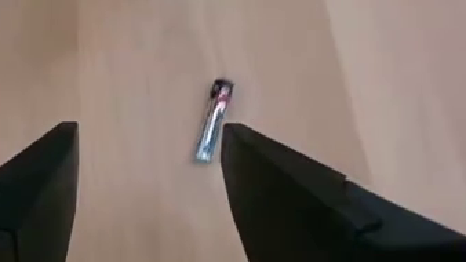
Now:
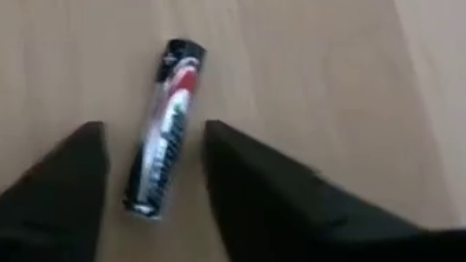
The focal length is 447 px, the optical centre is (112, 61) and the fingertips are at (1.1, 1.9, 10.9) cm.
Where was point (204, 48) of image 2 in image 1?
[234, 83]
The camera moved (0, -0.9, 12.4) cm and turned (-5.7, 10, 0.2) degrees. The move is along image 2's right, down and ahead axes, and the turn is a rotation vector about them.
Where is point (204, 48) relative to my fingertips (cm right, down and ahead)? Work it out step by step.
Same point in image 1: (234, 83)
Lens distortion: small
Without the rotation = (234, 83) rotated by (5.7, -10, -0.2) degrees = (153, 38)
Parallax in x = 153 - 204 = -51 px
Pixels from centre = 153 - 112 = 41 px
Depth = (focal length * move right - pixels from centre * move ahead) / parallax = (447 * 0 - 41 * 12.4) / (-51) = (0 - 508.4) / (-51) = -508.4 / (-51) = 10.0 cm
Right of the camera = (x - centre x) * depth / focal length = (204 - 112) * 10.0 / 447 = 2.1 cm
Down from the camera = (y - centre y) * depth / focal length = (48 - 61) * 10.0 / 447 = -0.3 cm
From the fingertips = (right, down, depth) - fingertips = (2.1, -0.3, 10.0) - (1.1, 1.9, 10.9) = (1.0, -2.2, -0.9) cm
Would closing now pinch that exact spot? no
